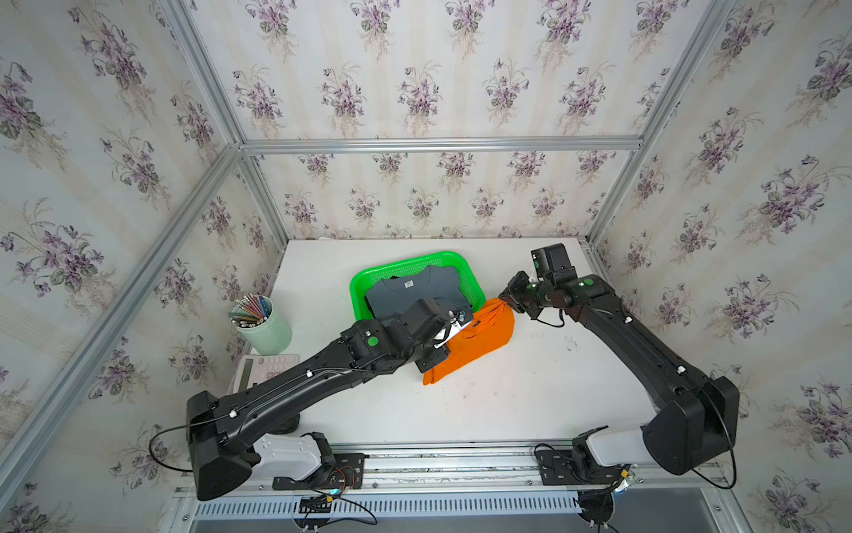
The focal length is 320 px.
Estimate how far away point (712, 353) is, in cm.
77.9
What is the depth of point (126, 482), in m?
0.619
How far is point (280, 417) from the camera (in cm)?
42.7
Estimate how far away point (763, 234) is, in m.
0.668
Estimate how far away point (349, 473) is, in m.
0.741
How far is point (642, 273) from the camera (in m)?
1.026
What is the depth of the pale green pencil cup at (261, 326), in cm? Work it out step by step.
Edges: (244, 336), (278, 317)
Real size ≈ 9.9 cm
Size in the image = √((278 - 244)² + (336 - 317)²) = 39 px
Depth = focal length · real size / size in the image = 320 · 9.9 / 39 = 81.2 cm
